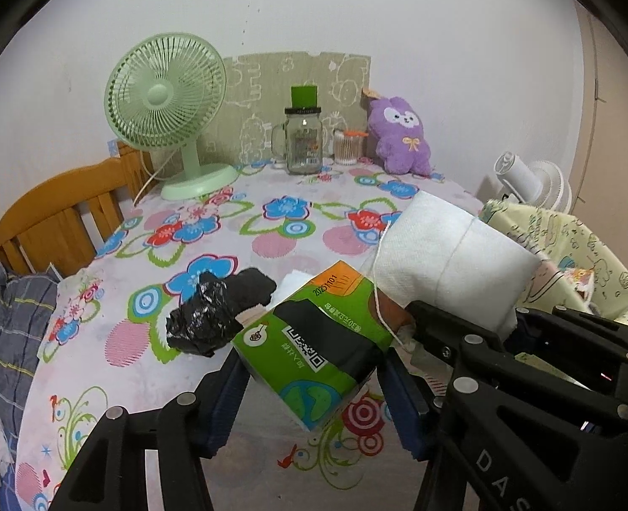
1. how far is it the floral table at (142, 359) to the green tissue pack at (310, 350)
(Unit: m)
roughly 0.172 metres
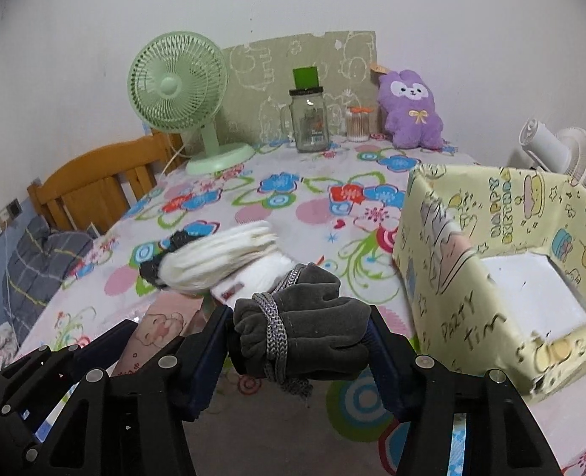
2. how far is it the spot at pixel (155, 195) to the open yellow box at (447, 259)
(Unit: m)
roughly 0.547 metres
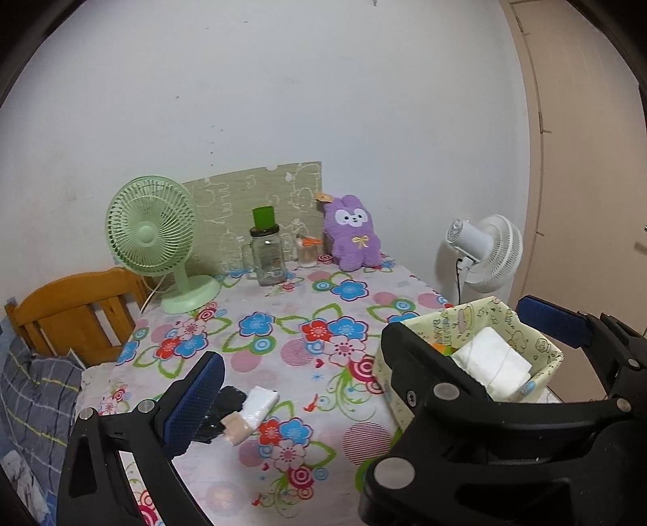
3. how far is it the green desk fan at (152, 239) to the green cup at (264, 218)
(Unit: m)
roughly 0.258 metres
